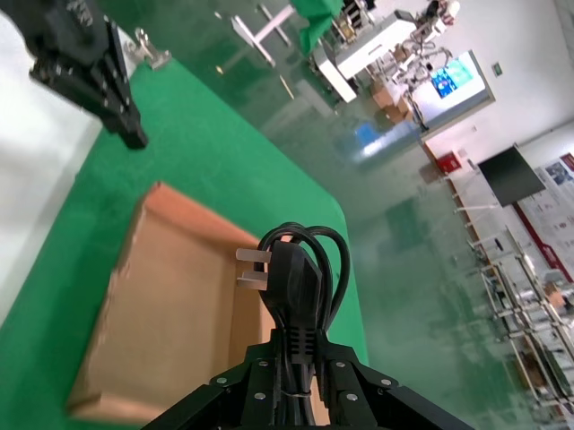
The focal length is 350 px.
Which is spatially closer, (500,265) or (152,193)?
(152,193)

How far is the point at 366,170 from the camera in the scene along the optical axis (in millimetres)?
4169

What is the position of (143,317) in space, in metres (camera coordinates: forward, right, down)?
(0.382, -0.158, 0.110)

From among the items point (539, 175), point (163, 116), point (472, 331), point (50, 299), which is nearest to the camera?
point (50, 299)

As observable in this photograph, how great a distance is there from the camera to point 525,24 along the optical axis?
19.057ft

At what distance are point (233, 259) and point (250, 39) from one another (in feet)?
11.921

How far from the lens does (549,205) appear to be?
18.489 feet

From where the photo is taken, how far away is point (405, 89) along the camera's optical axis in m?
6.627

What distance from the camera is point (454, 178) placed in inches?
269.10

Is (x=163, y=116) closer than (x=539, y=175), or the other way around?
(x=163, y=116)

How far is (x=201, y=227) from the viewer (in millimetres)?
484

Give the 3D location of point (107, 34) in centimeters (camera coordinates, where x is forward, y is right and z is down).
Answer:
(31.8, -16.6, -16.7)

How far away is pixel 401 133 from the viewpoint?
6.646 metres

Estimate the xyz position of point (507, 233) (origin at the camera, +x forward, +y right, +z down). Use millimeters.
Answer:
(5523, 3463, 266)

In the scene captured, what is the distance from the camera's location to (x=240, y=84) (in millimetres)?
2990

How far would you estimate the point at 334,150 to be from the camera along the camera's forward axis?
374.7 cm

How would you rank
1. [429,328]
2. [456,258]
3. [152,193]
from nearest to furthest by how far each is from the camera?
[152,193] < [429,328] < [456,258]

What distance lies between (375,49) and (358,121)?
3.226 ft

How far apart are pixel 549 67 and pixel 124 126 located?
775.6cm

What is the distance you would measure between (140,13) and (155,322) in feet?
8.513

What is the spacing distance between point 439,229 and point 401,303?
8.448ft

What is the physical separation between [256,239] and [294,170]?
1.158 ft

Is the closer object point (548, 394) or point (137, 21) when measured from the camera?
point (137, 21)
